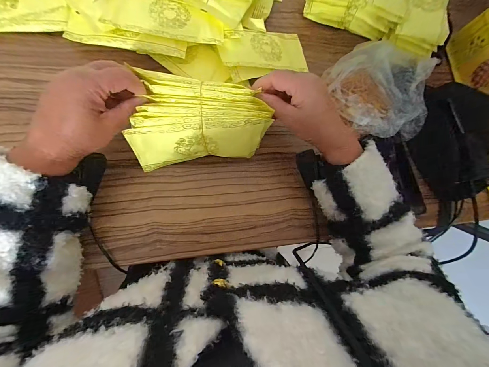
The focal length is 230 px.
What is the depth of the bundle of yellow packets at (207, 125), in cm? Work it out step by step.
Endpoints: (129, 119), (273, 120)
Real size ≈ 20.0 cm
Size in the image = √((273 − 129)² + (120 − 119)²) = 144 px
Distance from the camera = focal length × real size / size in the image = 230 × 20.0 / 144 = 31.9 cm
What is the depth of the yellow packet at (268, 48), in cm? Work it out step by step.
Endpoints: (217, 47), (303, 52)
Real size ≈ 15.0 cm
Size in the image = √((303 − 217)² + (52 − 47)²) = 86 px
Distance from the camera = focal length × real size / size in the image = 230 × 15.0 / 86 = 40.1 cm
